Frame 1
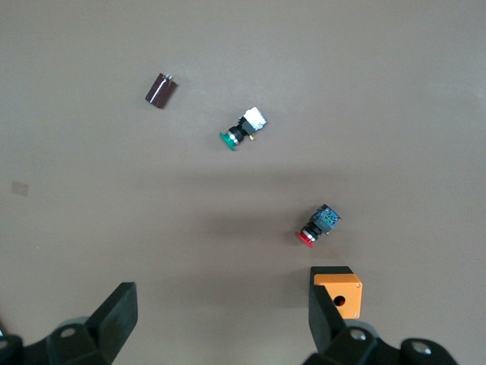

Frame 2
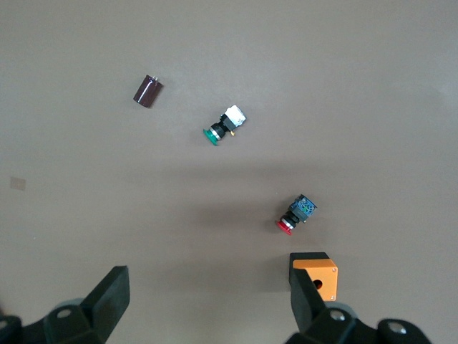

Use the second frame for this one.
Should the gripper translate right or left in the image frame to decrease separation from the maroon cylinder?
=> left
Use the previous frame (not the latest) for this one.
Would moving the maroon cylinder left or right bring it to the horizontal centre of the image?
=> right
